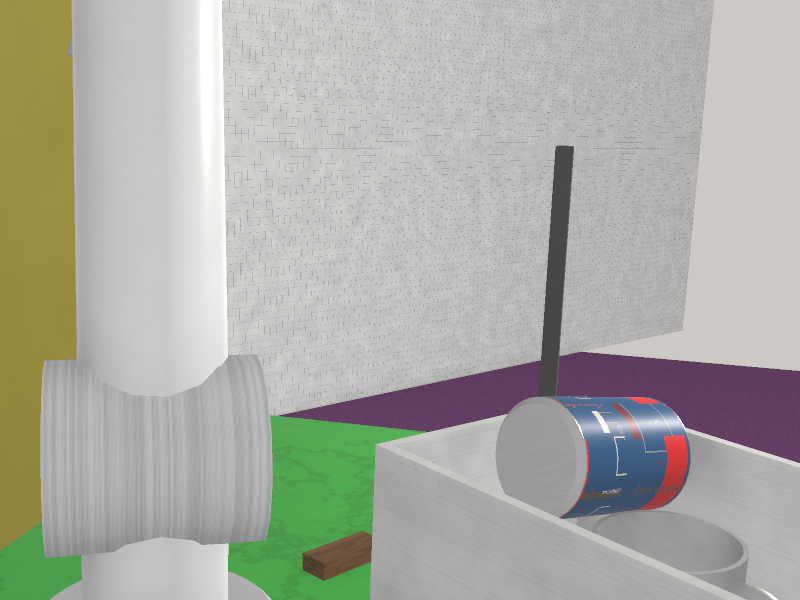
Please determine whether the surface at column 166, row 564 is closer to the camera than the surface at column 271, row 272. Answer: Yes.
Could you figure out which of the can at column 592, row 454 and the block at column 338, row 556 is farther away? Answer: The block.
Quick one: the surface at column 294, row 368 nearer the lens than the surface at column 75, row 510? Answer: No.
distance camera the surface at column 661, row 548
Answer in inches. Answer: 25.8 inches.
